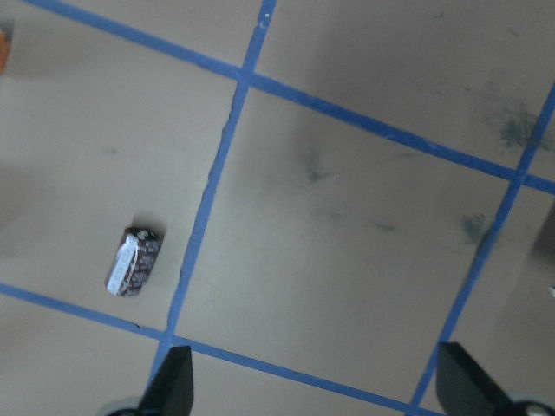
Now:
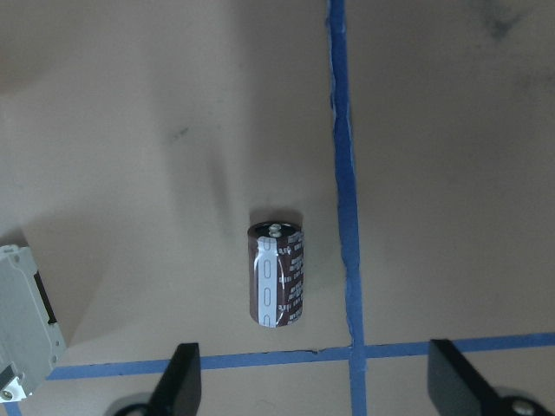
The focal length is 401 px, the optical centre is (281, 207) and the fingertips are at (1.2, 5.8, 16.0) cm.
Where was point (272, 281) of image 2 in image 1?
[126, 264]
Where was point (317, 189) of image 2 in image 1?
[182, 221]
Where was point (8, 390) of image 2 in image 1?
out of view
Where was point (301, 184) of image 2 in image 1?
[173, 213]
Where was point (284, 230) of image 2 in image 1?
[148, 236]
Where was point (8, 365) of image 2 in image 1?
out of view
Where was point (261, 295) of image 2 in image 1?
[115, 271]
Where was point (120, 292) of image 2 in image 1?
[23, 233]
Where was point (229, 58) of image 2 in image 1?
[159, 123]
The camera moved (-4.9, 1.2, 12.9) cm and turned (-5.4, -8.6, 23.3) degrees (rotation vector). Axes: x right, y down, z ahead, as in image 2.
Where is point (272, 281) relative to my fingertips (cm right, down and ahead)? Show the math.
Same point in image 1: (126, 264)
Lens distortion: small
Corrected for the turn = (126, 264) rotated by (5.4, 8.6, -23.3) degrees = (217, 267)
Parallax in x = 217 - 272 = -55 px
Pixels from centre = 217 - 281 = -64 px
Depth = (focal length × move right - pixels from centre × move ahead) / parallax = (401 × (-4.9) - (-64) × 12.9) / (-55) = (-1964.9 - (-825.6)) / (-55) = -1139.3 / (-55) = 20.7 cm
Right of the camera = (x - centre x) × depth / focal length = (272 - 281) × 20.7 / 401 = -0.5 cm
Down from the camera = (y - centre y) × depth / focal length = (281 - 207) × 20.7 / 401 = 3.8 cm
Offset = (right, down, depth) - fingertips = (-0.5, 3.8, 20.7) - (1.2, 5.8, 16.0) = (-1.7, -2.0, 4.7) cm
Between the fingers? no
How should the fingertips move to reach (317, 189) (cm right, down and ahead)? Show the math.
Same point in image 1: (182, 221)
Lens distortion: small
Corrected for the turn = (182, 221) rotated by (5.4, 8.6, -23.3) degrees = (248, 209)
Parallax in x = 248 - 317 = -69 px
Pixels from centre = 248 - 281 = -33 px
Depth = (focal length × move right - pixels from centre × move ahead) / parallax = (401 × (-4.9) - (-33) × 12.9) / (-69) = (-1964.9 - (-425.7)) / (-69) = -1539.2 / (-69) = 22.3 cm
Right of the camera = (x - centre x) × depth / focal length = (317 - 281) × 22.3 / 401 = 2.0 cm
Down from the camera = (y - centre y) × depth / focal length = (189 - 207) × 22.3 / 401 = -1.0 cm
Offset = (right, down, depth) - fingertips = (2.0, -1.0, 22.3) - (1.2, 5.8, 16.0) = (0.8, -6.8, 6.3) cm
Between the fingers? no
